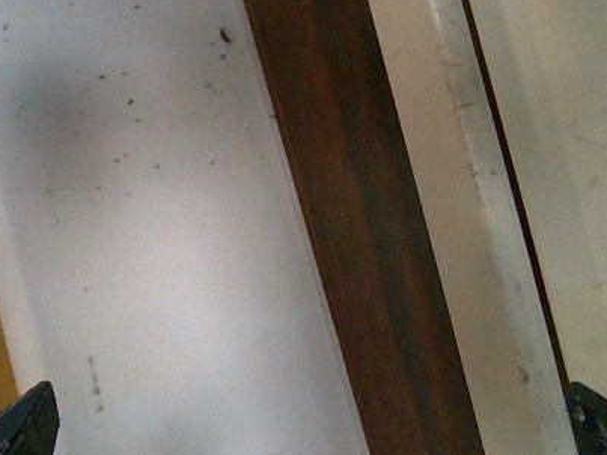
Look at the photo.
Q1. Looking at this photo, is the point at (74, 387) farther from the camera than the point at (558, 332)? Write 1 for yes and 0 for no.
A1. 1

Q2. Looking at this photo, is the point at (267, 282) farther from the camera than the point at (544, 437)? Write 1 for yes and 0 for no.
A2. 1

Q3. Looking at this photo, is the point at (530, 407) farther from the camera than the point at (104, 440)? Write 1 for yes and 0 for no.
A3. 0

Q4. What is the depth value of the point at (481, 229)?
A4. 4.5 inches

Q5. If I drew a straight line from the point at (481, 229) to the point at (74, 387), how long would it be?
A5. 6.4 inches

